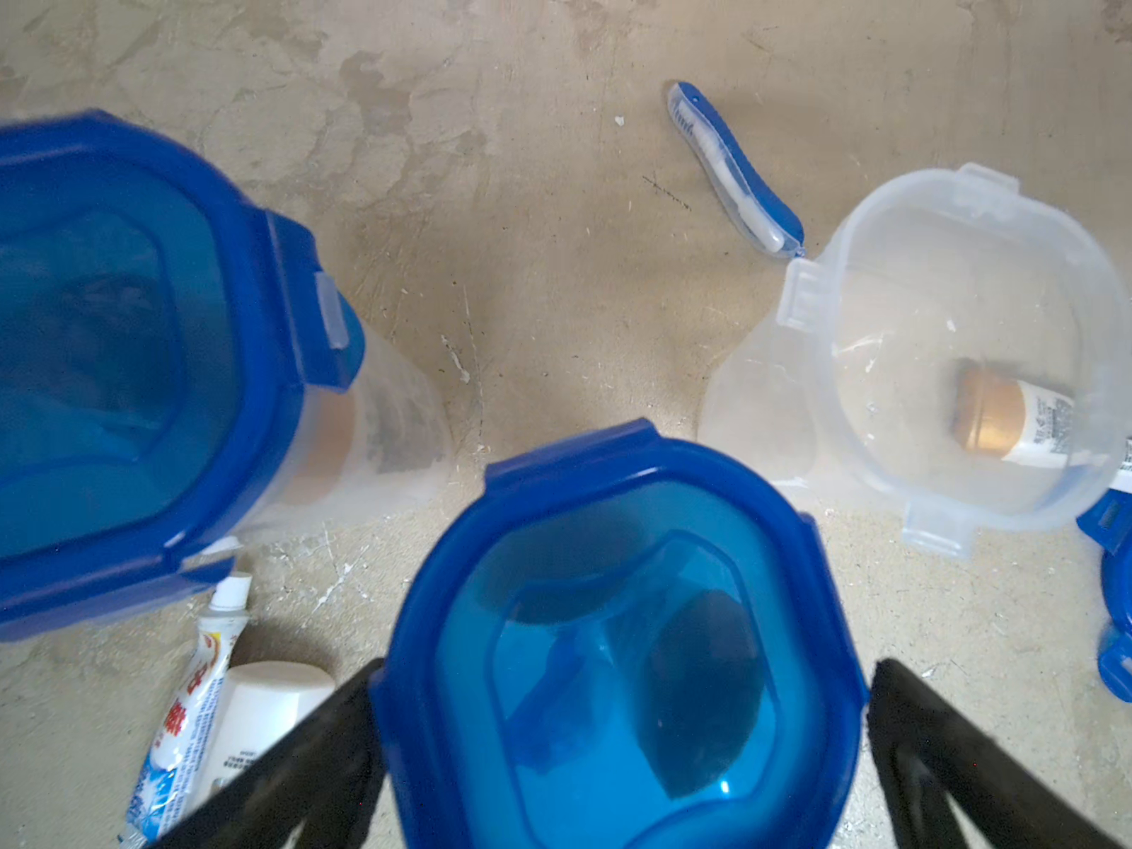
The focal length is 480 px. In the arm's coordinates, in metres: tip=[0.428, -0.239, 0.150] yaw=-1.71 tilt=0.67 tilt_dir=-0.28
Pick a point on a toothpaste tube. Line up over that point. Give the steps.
Toothpaste tube: pixel (193, 692)
Spot straight below the gripper: (635, 689)
Error right in the image ≈ -0.163 m
Error up in the image ≈ -0.032 m
Image right, in the arm's axes = (cos(yaw), sin(yaw)) = (cos(-1.71), sin(-1.71)) = (-0.139, -0.990)
Image up, in the arm's axes = (-sin(yaw), cos(yaw)) = (0.990, -0.139)
Move = error right × image right + error up × image up = -0.163 × (-0.139, -0.990) + (-0.032) × (0.990, -0.139) = (-0.009, 0.166) m
Target = tip + move = (0.428, -0.239) + (-0.009, 0.166) = (0.419, -0.073) m
Distance to move = √((-0.009)² + 0.166²) = 0.166 m
Lined up to begin with (within 0.02 m)? 0.166 ≥ 0.02, so no
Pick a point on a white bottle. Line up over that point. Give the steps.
White bottle: pixel (260, 712)
Spot straight below the gripper: (635, 689)
Error right in the image ≈ -0.134 m
Error up in the image ≈ -0.038 m
Image right, in the arm's axes = (cos(yaw), sin(yaw)) = (cos(-1.71), sin(-1.71)) = (-0.139, -0.990)
Image up, in the arm's axes = (-sin(yaw), cos(yaw)) = (0.990, -0.139)
Move = error right × image right + error up × image up = -0.134 × (-0.139, -0.990) + (-0.038) × (0.990, -0.139) = (-0.019, 0.138) m
Target = tip + move = (0.428, -0.239) + (-0.019, 0.138) = (0.409, -0.101) m
Distance to move = √((-0.019)² + 0.138²) = 0.139 m
Lined up to begin with (within 0.02 m)? 0.139 ≥ 0.02, so no
